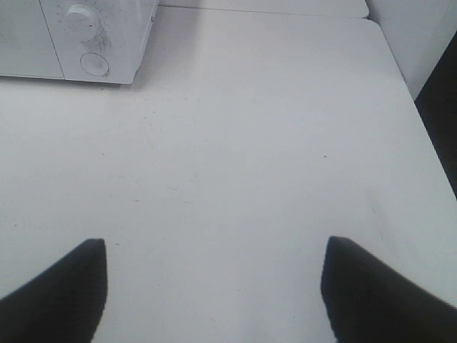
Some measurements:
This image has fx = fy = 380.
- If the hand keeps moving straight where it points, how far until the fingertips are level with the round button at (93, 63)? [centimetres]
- Approx. 41.2cm.
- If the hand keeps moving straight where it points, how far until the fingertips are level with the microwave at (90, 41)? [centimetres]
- Approx. 39.3cm.
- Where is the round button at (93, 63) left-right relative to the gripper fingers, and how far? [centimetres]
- 15.1cm to the left, more or less.
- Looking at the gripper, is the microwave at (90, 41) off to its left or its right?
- The answer is left.
